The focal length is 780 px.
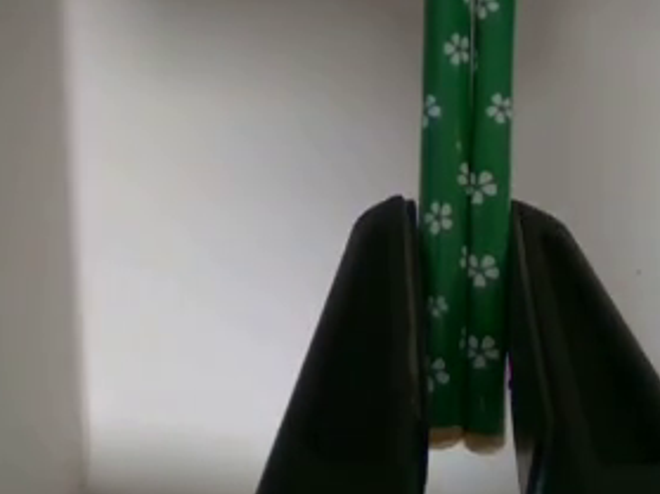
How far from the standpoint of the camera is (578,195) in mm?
191

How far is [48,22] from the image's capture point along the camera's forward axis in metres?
0.190

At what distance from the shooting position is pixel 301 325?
0.218m

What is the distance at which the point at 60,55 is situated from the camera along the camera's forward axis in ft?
0.645

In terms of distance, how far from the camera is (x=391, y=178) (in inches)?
7.93
